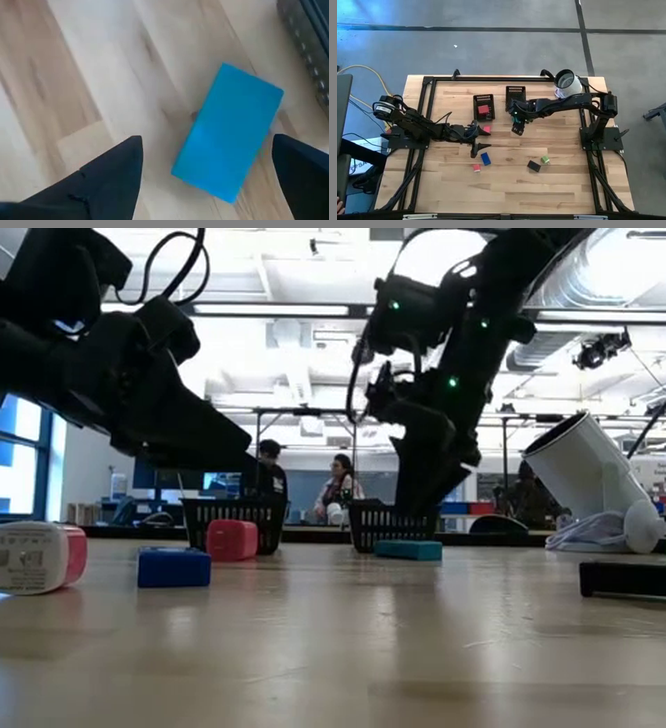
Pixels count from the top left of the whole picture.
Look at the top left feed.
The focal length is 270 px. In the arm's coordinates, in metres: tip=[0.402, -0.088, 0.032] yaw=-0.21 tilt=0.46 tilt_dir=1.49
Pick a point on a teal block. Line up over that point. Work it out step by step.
Teal block: pixel (228, 132)
Spot straight below the gripper: (211, 141)
Error right in the image: about 0.008 m
Error up in the image: about 0.005 m
Image right, in the arm's axes = (cos(yaw), sin(yaw)) = (cos(-0.21), sin(-0.21)) = (0.978, -0.208)
Image up, in the arm's axes = (-sin(yaw), cos(yaw)) = (0.208, 0.978)
Move = error right * image right + error up * image up = 0.008 * (0.978, -0.208) + 0.005 * (0.208, 0.978) = (0.009, 0.003) m
Target = tip + move = (0.402, -0.088) + (0.009, 0.003) = (0.411, -0.085) m
Distance to move = sqrt(0.009^2 + 0.003^2) = 0.009 m
Lined up before the move (within 0.02 m)? 0.009 < 0.02, so yes
